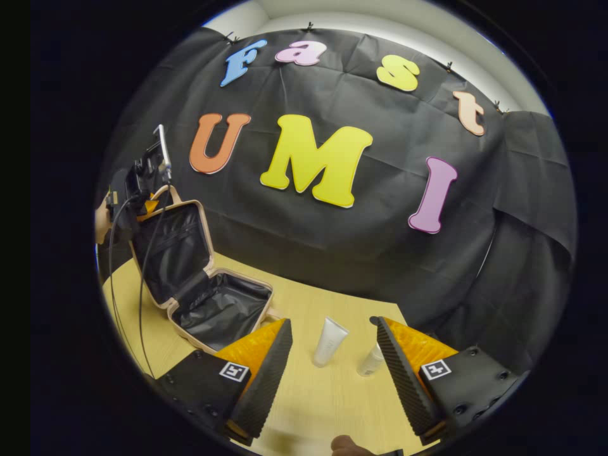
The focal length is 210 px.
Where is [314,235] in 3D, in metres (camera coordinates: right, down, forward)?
(0.039, 0.029, 0.774)

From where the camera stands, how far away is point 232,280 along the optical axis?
62.7 centimetres

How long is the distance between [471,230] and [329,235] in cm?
65.1

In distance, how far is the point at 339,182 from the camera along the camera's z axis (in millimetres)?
724

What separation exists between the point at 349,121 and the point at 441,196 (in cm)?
47.5

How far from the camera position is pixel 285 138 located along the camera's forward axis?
0.737m

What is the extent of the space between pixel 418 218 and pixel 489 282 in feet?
1.858

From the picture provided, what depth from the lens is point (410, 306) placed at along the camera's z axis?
806 mm

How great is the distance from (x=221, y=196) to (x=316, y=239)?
1.484 ft

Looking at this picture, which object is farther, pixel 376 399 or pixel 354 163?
pixel 354 163

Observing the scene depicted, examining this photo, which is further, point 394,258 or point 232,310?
point 394,258

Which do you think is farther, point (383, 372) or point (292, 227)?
point (292, 227)

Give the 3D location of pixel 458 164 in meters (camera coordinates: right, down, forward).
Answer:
(0.607, -0.313, 0.640)

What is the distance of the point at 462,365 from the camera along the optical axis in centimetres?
4.8

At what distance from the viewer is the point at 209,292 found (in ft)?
1.855

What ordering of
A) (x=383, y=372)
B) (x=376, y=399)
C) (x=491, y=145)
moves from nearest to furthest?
(x=376, y=399)
(x=383, y=372)
(x=491, y=145)

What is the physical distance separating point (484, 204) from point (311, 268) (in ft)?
2.802

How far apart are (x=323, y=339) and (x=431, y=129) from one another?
0.898 m

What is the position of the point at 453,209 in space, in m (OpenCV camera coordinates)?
(0.600, -0.104, 0.685)

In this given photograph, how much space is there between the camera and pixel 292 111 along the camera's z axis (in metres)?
0.719

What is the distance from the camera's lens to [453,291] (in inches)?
30.23

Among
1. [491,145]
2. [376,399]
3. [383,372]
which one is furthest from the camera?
[491,145]

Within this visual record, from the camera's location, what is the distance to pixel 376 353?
0.358m
